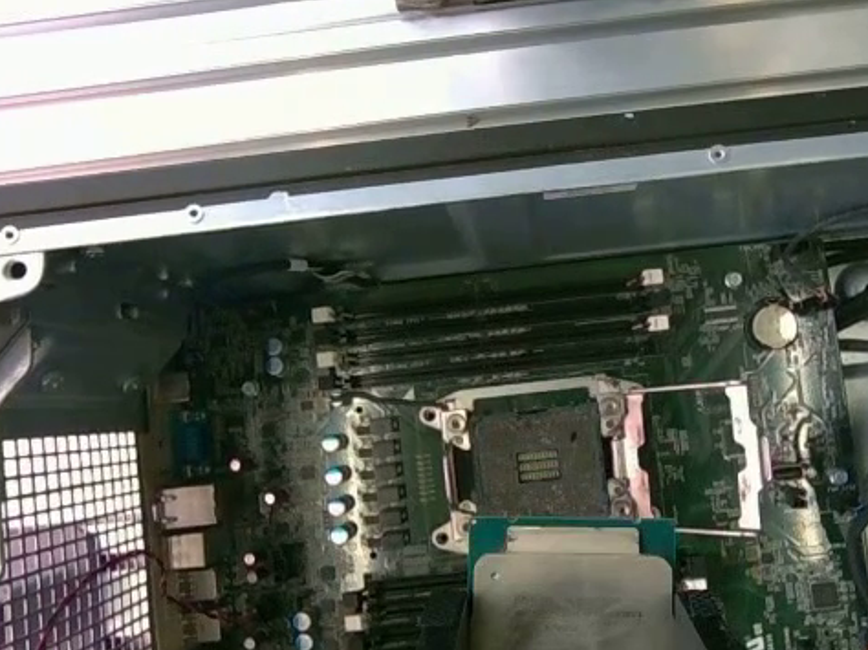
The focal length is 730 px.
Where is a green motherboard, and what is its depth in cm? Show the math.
Position in the image: (339, 487)
Opposite edges: (214, 499), (848, 462)
Size in pixels = sqrt((848 - 214)^2 + (499 - 462)^2) = 635 px
Real size ≈ 28.2 cm
Distance = focal length * real size / size in pixels = 730 * 28.2 / 635 = 32.4 cm
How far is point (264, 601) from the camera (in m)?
0.324
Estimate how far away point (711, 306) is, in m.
0.335
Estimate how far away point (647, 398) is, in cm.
33.1
